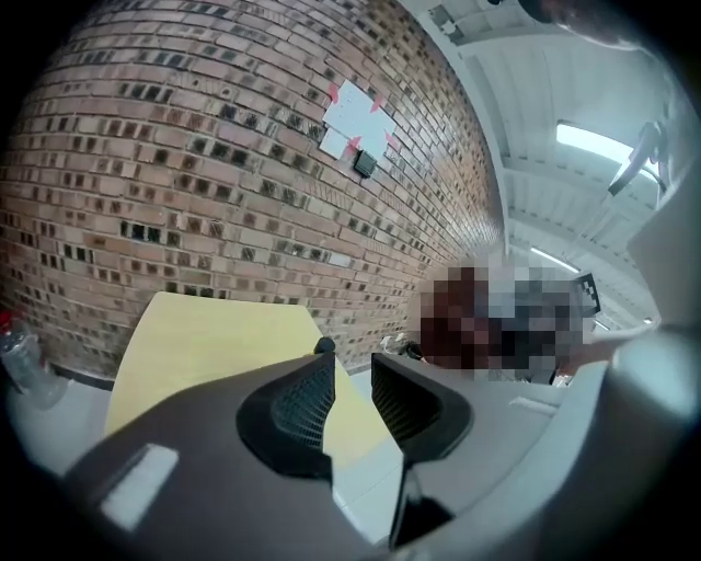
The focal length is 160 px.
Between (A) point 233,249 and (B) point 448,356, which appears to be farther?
(A) point 233,249

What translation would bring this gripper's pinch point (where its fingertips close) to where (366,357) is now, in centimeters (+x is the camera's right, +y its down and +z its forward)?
(11.5, 69.5, 126.8)

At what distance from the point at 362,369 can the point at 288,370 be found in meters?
1.612

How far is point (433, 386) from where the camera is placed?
64mm

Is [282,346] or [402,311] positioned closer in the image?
[282,346]

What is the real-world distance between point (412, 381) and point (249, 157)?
0.640 meters

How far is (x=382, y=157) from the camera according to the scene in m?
0.643

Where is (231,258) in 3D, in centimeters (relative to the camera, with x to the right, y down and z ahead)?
(-42.6, -5.6, 50.6)

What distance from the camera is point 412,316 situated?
151.6cm

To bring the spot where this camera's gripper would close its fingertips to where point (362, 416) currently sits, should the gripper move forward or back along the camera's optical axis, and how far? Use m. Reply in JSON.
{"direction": "forward", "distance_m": 0.239}

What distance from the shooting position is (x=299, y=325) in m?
0.614

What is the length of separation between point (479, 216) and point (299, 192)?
185.8 cm

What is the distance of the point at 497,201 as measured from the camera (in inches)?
67.40

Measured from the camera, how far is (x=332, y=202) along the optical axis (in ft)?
2.048

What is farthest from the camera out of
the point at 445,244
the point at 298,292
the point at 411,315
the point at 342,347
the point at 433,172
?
the point at 411,315

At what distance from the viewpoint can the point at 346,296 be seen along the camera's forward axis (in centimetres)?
90.1

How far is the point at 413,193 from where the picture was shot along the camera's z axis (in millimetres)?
836

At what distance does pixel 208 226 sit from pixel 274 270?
0.933ft

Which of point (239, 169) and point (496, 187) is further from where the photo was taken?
point (496, 187)

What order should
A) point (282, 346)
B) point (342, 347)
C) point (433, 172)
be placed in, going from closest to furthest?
point (282, 346) → point (433, 172) → point (342, 347)

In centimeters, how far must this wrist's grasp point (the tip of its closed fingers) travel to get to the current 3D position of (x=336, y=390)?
40.6

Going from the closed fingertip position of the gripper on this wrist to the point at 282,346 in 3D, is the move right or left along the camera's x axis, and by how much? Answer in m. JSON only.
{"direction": "left", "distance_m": 0.232}

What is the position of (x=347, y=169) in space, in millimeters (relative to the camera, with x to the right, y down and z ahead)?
(-19, -416, 592)

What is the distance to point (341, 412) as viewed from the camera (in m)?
0.345

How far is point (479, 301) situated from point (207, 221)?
0.694 m

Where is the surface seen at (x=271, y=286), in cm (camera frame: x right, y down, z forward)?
(-33.4, 5.1, 63.6)

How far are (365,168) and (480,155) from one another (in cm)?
132.3
